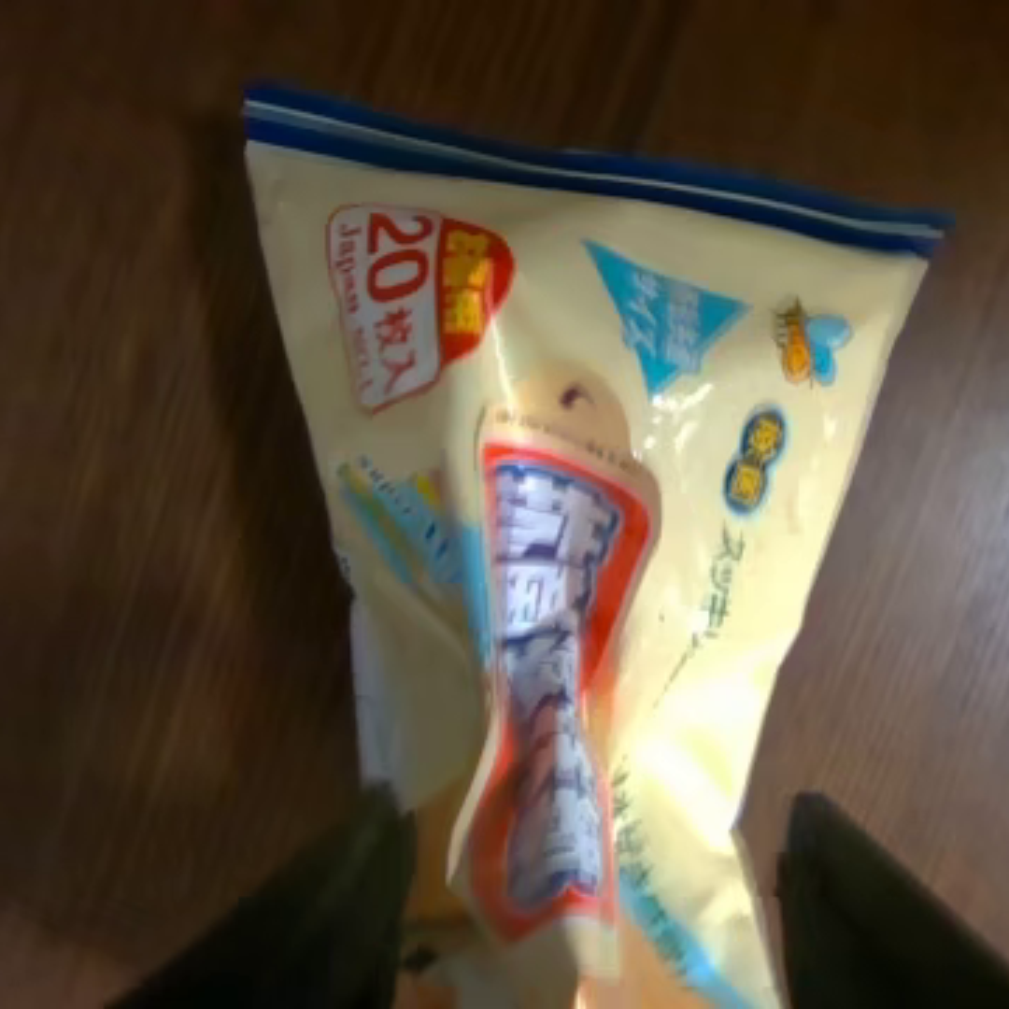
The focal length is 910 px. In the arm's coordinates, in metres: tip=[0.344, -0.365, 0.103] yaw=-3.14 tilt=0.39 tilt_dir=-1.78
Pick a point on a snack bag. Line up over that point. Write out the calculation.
Snack bag: at (587, 326)
Spot straight below the gripper: (562, 713)
Error right in the image ≈ 0.004 m
Error up in the image ≈ 0.062 m
Image right, in the arm's axes = (cos(yaw), sin(yaw)) = (cos(-3.14), sin(-3.14)) = (-1.000, -0.002)
Image up, in the arm's axes = (-sin(yaw), cos(yaw)) = (0.002, -1.000)
Move = error right × image right + error up × image up = 0.004 × (-1.000, -0.002) + 0.062 × (0.002, -1.000) = (-0.004, -0.062) m
Target = tip + move = (0.344, -0.365) + (-0.004, -0.062) = (0.340, -0.427) m
Distance to move = √((-0.004)² + (-0.062)²) = 0.062 m
Lined up to begin with (within 0.02 m)? 0.062 ≥ 0.02, so no
